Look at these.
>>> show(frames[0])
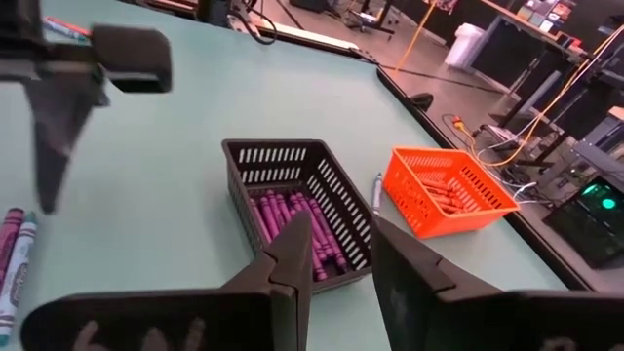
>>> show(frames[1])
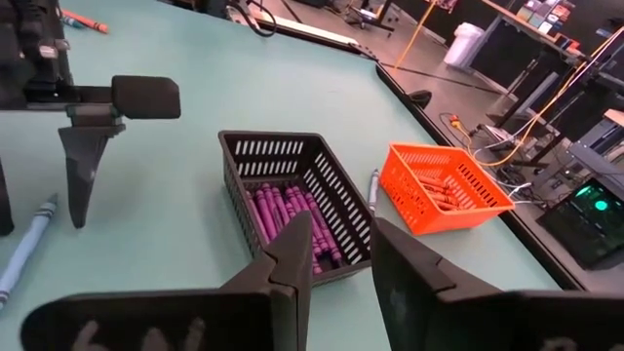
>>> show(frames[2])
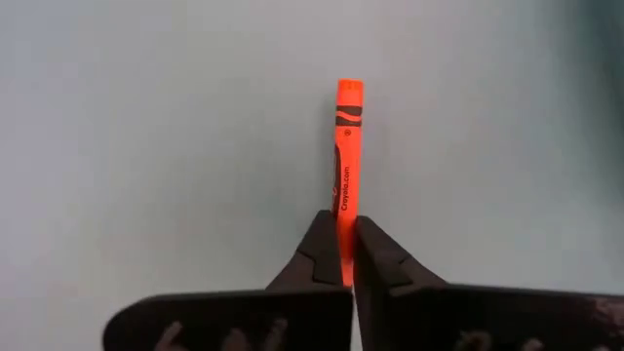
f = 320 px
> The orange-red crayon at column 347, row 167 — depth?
about 0.09 meters
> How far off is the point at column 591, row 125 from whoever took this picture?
about 0.11 meters
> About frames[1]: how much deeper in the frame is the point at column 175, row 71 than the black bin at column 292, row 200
about 0.10 meters
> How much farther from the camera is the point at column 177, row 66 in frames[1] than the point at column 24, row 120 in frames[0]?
0.15 meters
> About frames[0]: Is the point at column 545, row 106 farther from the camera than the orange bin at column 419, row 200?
yes
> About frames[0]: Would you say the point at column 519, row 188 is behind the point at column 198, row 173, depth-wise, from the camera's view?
yes
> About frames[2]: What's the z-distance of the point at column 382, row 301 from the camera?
about 0.07 meters
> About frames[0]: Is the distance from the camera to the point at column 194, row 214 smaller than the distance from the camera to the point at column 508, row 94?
yes
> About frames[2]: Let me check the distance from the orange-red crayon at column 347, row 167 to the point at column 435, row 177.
about 0.04 meters
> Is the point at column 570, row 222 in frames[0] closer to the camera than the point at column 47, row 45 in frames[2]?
no
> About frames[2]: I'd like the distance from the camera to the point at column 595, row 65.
about 0.11 meters
